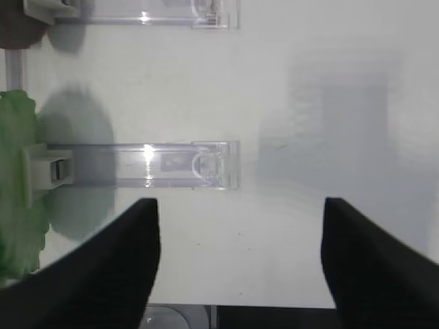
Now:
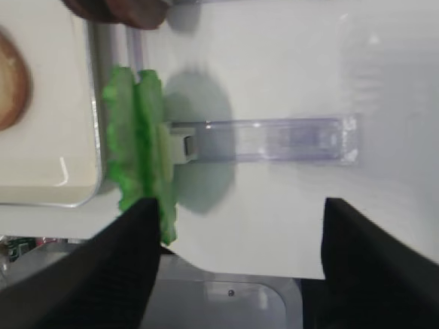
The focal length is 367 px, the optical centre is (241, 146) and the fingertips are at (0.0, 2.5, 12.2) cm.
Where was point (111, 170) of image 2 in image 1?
out of view
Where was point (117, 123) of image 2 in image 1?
out of view
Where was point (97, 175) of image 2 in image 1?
out of view
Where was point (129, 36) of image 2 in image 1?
[7, 52]
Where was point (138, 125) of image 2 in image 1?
out of view
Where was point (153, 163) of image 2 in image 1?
[5, 190]
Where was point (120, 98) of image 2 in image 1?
out of view
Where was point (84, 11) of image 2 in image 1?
out of view
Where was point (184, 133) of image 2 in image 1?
[56, 157]
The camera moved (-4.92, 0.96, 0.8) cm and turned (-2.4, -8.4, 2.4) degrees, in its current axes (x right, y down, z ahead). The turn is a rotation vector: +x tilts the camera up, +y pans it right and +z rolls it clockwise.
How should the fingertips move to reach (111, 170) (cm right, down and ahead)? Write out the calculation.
Same point in image 1: out of view, so can't triangulate
Depth ≈ 17.6 cm
Right of the camera = (x - centre x) * depth / focal length = (111 - 241) * 17.6 / 367 = -6.2 cm
Down from the camera = (y - centre y) * depth / focal length = (170 - 146) * 17.6 / 367 = 1.2 cm
Offset = (right, down, depth) - fingertips = (-6.2, 1.2, 17.6) - (0.0, 2.5, 12.2) = (-6.2, -1.3, 5.4) cm
Between the fingers? no
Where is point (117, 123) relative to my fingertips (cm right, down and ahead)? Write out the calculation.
Same point in image 1: out of view, so can't triangulate
Depth ≈ 17.8 cm
Right of the camera = (x - centre x) * depth / focal length = (117 - 241) * 17.8 / 367 = -6.0 cm
Down from the camera = (y - centre y) * depth / focal length = (123 - 146) * 17.8 / 367 = -1.1 cm
Offset = (right, down, depth) - fingertips = (-6.0, -1.1, 17.8) - (0.0, 2.5, 12.2) = (-6.0, -3.6, 5.6) cm
Between the fingers? no
